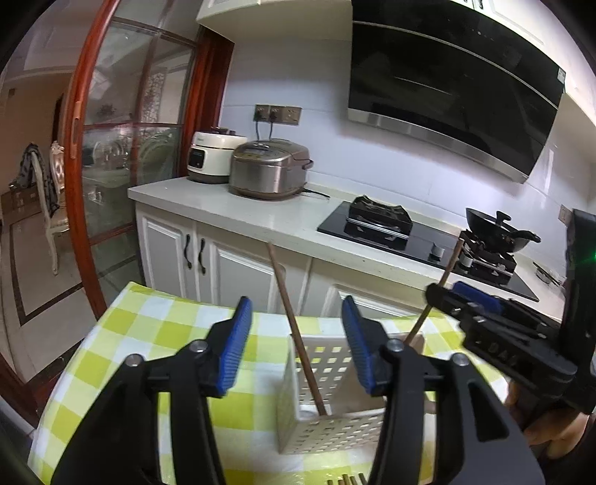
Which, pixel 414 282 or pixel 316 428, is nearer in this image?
pixel 316 428

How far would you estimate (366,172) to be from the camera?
3.240ft

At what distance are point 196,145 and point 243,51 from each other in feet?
2.24

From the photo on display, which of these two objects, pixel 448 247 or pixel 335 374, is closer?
pixel 335 374

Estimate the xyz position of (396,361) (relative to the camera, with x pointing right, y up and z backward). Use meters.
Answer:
(0.034, -0.040, -0.067)

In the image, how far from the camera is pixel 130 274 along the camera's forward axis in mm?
1017

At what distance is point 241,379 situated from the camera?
27.8 centimetres

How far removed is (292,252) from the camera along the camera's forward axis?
1.929ft

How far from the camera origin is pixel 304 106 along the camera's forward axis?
966mm

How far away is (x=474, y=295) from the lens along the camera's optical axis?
0.538 feet

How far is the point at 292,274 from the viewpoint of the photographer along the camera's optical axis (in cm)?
61.4

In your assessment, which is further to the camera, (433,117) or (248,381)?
(433,117)

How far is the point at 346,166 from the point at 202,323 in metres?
0.91

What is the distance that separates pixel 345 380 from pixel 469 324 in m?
0.17

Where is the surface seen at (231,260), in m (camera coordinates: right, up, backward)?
(-0.196, -0.046, -0.672)

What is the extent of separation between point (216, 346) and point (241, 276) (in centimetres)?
62.2

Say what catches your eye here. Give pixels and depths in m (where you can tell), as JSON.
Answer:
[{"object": "brown wooden chopstick", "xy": [294, 328]}, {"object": "green-checked tablecloth", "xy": [160, 336], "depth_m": 0.307}, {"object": "wok", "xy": [495, 228]}, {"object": "white counter", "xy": [261, 213], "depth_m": 0.665}, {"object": "white perforated utensil holder", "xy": [328, 396], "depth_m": 0.245}, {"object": "black gas hob", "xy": [380, 220], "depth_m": 0.679}]

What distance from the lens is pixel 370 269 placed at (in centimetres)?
50.6
